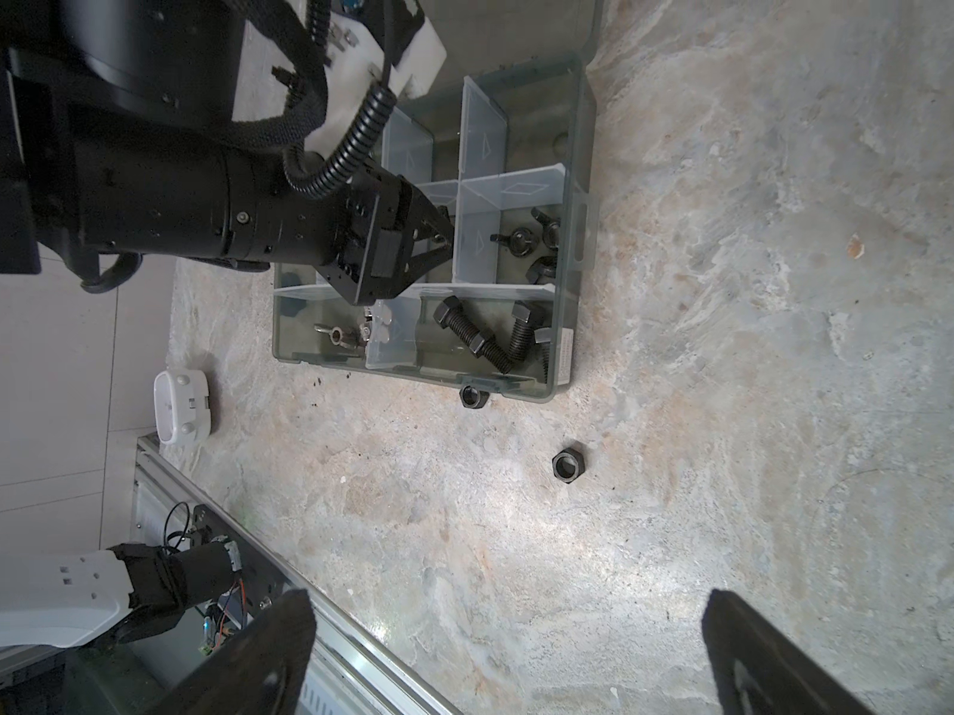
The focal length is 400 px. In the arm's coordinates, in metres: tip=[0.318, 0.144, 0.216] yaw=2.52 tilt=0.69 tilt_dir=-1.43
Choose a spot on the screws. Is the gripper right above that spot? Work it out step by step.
Screws: pixel (479, 338)
Going straight down, the gripper lands at: (650, 468)
Gap right in the image ≈ -0.120 m
Gap up in the image ≈ 0.086 m
Image right, in the arm's axes = (cos(yaw), sin(yaw)) = (cos(2.52), sin(2.52)) = (-0.813, 0.582)
Image up, in the arm's axes = (-sin(yaw), cos(yaw)) = (-0.582, -0.813)
Move = gap right × image right + gap up × image up = -0.120 × (-0.813, 0.582) + 0.086 × (-0.582, -0.813) = (0.048, -0.140) m
Target = tip + move = (0.318, 0.144) + (0.048, -0.140) = (0.366, 0.004) m
Length of the move = √(0.048² + (-0.140)²) = 0.148 m
Lined up (within 0.02 m)? 0.148 ≥ 0.02, so no
